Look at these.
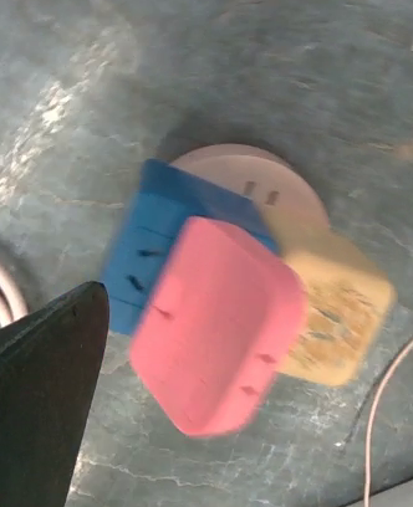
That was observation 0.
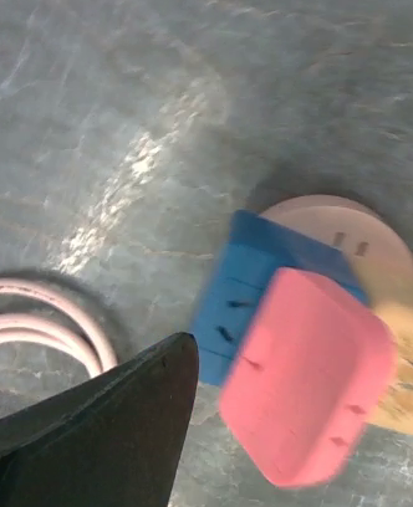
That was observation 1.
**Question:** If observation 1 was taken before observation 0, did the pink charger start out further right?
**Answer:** yes

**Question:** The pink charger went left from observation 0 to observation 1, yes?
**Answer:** no

